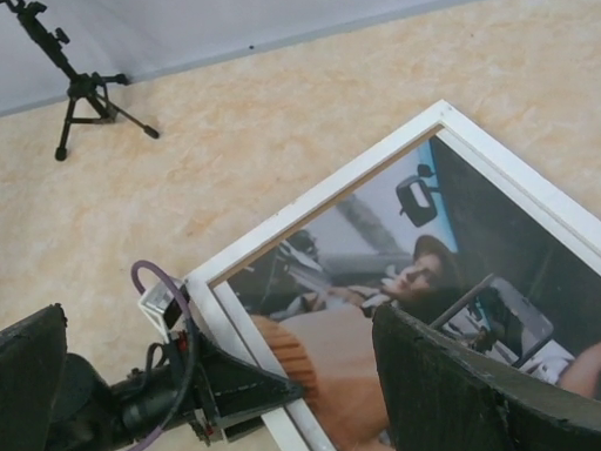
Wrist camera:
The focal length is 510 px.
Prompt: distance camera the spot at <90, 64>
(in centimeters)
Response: 75.9

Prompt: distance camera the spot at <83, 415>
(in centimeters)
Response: 35.7

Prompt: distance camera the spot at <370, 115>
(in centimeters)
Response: 60.6

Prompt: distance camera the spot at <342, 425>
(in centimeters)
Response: 47.0

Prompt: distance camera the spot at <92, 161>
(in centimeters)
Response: 71.0

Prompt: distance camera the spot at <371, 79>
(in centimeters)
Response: 62.7

